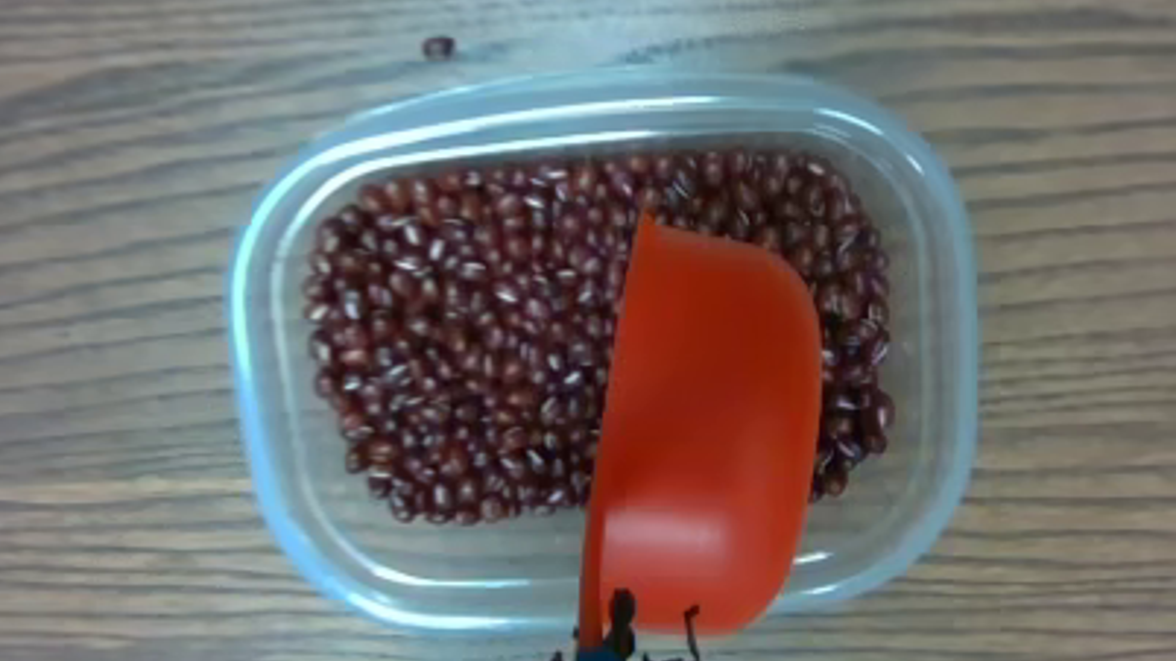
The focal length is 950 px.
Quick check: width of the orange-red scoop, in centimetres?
around 2.9 centimeters
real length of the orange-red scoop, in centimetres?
around 5.6 centimeters
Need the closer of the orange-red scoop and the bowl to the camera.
the orange-red scoop
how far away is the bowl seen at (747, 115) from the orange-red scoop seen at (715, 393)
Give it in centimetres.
around 8.8 centimeters
